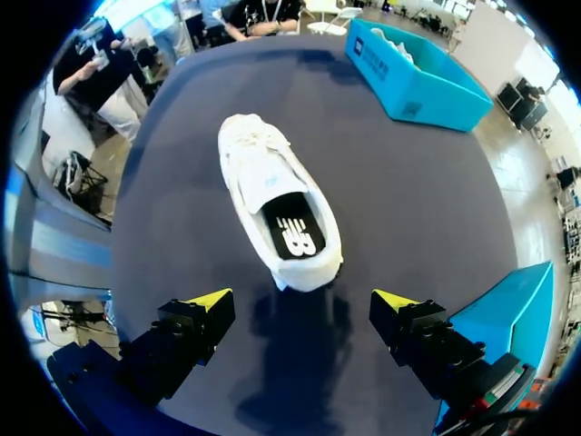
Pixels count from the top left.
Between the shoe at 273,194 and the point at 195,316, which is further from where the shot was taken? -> the shoe at 273,194
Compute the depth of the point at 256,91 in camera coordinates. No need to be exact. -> approx. 0.36 m
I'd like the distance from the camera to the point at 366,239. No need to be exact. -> approx. 0.27 m
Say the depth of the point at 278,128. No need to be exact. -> approx. 0.32 m
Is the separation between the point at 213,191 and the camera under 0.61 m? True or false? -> true
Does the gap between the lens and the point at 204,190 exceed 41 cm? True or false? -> false
